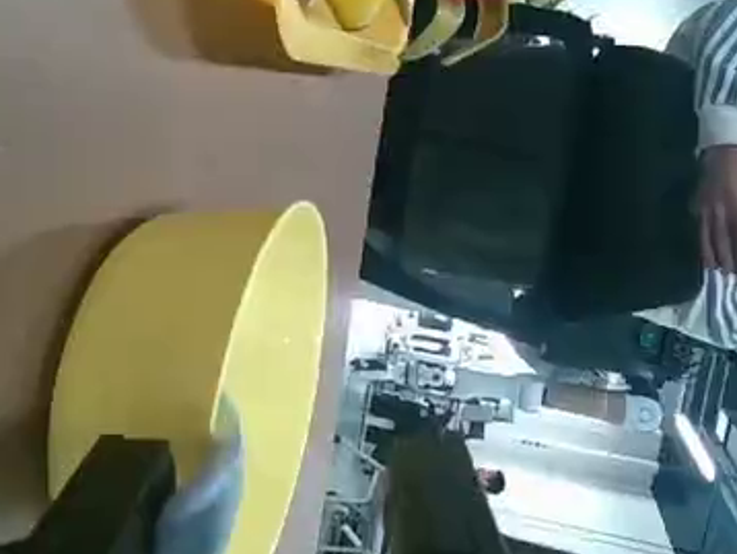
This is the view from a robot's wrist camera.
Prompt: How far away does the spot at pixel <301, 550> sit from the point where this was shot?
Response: Roughly 60.5 cm.

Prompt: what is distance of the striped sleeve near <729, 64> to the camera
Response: Roughly 110.7 cm.

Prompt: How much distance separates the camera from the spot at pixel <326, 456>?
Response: Roughly 65.2 cm.

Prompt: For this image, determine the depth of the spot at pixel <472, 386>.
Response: Roughly 230.7 cm.

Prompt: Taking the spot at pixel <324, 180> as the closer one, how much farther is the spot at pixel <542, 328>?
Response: Roughly 70.3 cm.

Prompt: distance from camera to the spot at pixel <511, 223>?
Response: Roughly 114.9 cm.

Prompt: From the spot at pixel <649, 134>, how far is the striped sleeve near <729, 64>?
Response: Roughly 14.5 cm.

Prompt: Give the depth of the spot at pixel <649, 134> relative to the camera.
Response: Roughly 112.5 cm.

